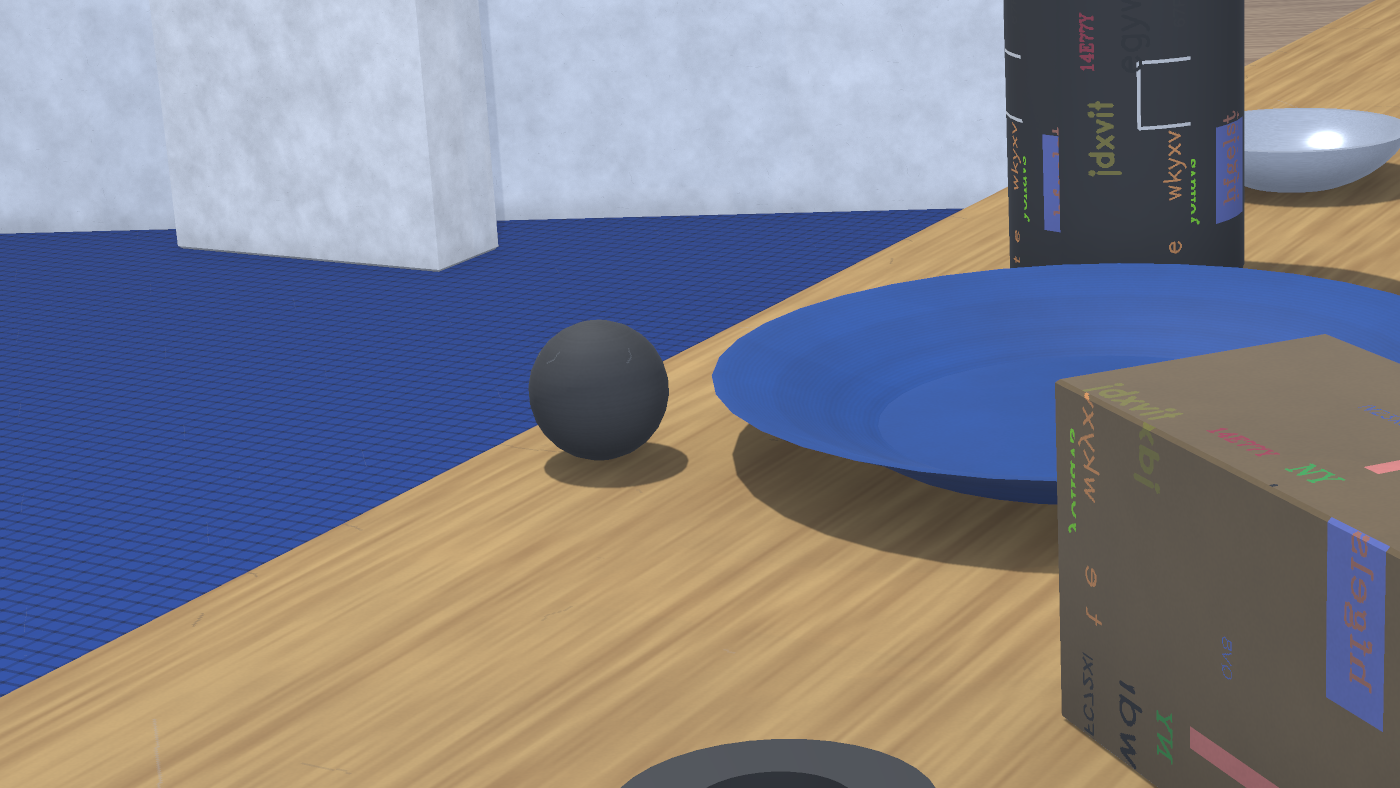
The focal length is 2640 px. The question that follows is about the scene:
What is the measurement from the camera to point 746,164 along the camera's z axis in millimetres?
3937

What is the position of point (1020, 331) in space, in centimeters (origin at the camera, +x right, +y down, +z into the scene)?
(10.0, -1.9, 82.4)

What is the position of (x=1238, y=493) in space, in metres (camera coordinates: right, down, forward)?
(0.098, 0.018, 0.480)

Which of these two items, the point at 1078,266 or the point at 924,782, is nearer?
the point at 924,782

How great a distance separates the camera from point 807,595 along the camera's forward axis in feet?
2.107

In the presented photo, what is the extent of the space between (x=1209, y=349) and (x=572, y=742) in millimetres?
312

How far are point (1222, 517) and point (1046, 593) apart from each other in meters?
0.150

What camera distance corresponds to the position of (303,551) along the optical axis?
0.694 m

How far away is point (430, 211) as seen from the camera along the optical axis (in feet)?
12.116

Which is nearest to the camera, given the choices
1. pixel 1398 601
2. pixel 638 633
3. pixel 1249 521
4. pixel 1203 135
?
pixel 1398 601

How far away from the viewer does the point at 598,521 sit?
704mm

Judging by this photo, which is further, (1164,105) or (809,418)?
(1164,105)

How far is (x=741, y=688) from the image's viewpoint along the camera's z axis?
590mm

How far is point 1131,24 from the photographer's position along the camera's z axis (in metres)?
0.847

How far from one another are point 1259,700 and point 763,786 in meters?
0.094

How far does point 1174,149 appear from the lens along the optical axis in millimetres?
860

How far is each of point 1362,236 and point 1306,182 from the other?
6.4 cm

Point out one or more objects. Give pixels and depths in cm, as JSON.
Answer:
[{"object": "plate", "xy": [1006, 356], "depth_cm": 81.3}, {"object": "bowl", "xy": [1315, 136], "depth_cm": 107.2}]
